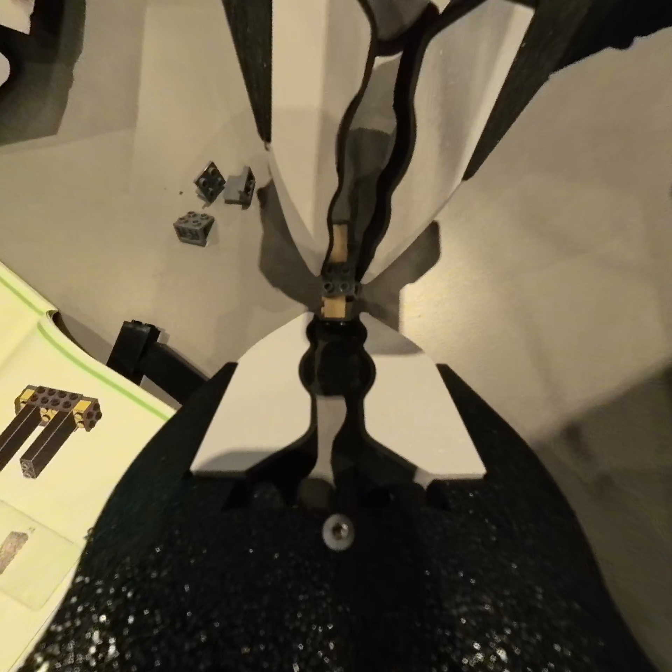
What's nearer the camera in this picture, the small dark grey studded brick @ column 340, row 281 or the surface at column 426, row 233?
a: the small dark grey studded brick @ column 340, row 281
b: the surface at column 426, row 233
a
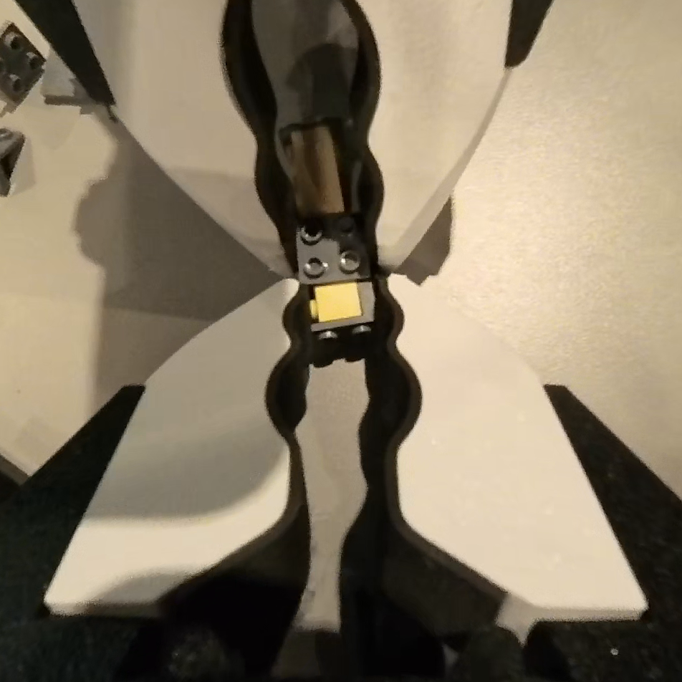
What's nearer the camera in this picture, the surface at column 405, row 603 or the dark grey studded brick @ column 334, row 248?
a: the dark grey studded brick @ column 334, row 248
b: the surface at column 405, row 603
b
